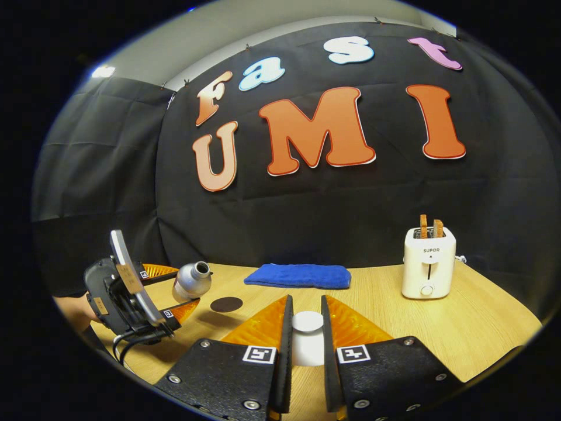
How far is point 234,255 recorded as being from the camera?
2.414 feet

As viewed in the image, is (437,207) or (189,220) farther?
(189,220)

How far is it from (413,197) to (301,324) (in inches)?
18.67

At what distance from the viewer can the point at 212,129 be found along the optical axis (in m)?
0.706

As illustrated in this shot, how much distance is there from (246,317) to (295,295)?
149 mm

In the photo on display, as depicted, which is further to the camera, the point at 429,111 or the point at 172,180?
the point at 172,180

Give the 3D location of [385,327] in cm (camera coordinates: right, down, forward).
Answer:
(17.7, 23.4, 22.3)

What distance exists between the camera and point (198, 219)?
0.796 metres

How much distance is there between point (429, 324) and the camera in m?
0.175

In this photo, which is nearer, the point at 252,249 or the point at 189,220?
the point at 252,249

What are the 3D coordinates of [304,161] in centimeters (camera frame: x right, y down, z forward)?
(7.0, -16.9, 53.7)

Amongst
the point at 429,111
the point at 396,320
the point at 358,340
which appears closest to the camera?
the point at 358,340

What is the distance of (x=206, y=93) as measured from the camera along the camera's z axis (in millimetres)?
720

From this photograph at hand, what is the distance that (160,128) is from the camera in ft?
3.080

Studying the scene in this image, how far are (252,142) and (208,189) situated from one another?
29.2 centimetres

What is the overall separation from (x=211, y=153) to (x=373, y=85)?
0.671 metres

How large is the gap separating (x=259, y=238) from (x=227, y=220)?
16.2 centimetres

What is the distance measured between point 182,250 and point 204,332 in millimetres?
723

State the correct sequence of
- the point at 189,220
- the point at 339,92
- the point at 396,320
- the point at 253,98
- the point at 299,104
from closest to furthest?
the point at 396,320
the point at 339,92
the point at 299,104
the point at 253,98
the point at 189,220

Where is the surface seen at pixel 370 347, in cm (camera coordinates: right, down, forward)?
(3.9, 7.4, 5.6)

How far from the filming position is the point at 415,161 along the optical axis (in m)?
0.380

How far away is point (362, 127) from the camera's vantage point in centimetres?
43.6

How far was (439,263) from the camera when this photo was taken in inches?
8.95
